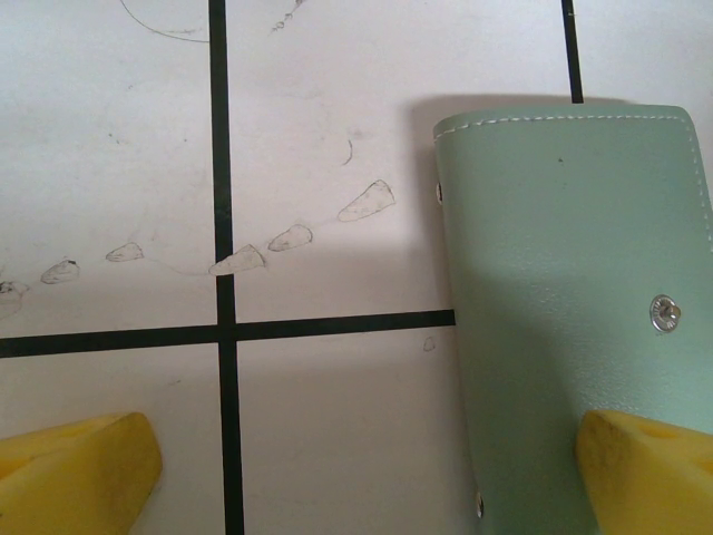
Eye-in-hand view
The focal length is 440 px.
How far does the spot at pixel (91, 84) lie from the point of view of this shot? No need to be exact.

~10 cm

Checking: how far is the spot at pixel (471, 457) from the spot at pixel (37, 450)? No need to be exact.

~9 cm

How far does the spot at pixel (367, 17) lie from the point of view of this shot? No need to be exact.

~11 cm

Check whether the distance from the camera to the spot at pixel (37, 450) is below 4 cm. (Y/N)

N

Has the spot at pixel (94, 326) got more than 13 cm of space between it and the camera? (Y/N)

N

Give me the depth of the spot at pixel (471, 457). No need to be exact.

~10 cm

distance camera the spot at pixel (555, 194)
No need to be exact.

~10 cm

